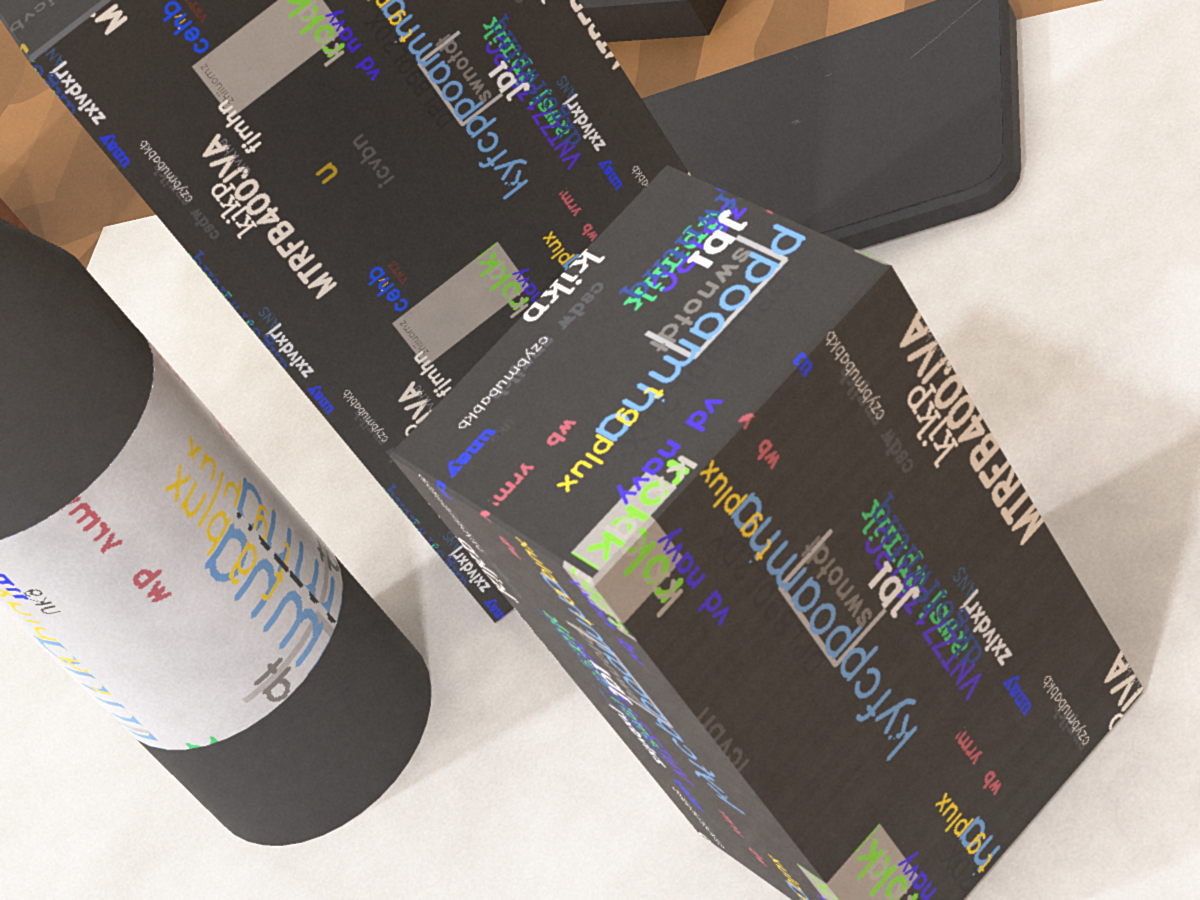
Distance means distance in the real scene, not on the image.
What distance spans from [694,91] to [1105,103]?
0.114 meters

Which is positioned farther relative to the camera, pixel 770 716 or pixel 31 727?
pixel 31 727

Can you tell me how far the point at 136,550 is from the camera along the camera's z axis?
1.947 feet

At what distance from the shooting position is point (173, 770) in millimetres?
649

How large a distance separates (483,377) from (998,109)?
216 millimetres

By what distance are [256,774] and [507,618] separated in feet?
0.232

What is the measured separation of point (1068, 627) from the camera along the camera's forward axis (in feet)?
1.816

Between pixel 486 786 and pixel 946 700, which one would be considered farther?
pixel 486 786

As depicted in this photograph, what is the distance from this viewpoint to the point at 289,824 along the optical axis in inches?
25.72

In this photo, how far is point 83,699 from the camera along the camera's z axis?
0.726m

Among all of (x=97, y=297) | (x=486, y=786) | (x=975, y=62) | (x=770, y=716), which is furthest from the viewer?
(x=975, y=62)

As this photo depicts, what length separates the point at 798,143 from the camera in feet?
2.358

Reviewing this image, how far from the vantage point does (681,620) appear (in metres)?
0.491

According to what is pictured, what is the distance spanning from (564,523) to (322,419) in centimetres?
27.2

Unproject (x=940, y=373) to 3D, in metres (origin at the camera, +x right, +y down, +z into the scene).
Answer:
(0.059, -0.013, 0.508)

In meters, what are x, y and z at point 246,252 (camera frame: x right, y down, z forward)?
(-0.072, -0.040, 0.594)

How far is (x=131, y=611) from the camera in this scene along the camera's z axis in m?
0.601
